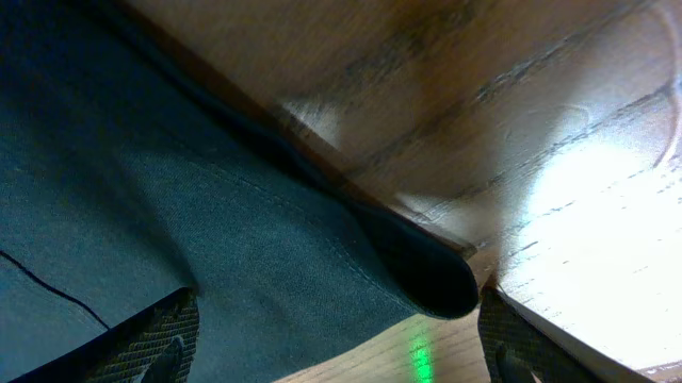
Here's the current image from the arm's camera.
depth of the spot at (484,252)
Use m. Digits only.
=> 0.082
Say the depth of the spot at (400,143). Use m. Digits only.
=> 0.065
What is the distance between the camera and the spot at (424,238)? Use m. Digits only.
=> 0.080
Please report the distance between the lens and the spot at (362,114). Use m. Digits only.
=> 0.062
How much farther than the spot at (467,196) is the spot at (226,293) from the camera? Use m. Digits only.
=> 0.028
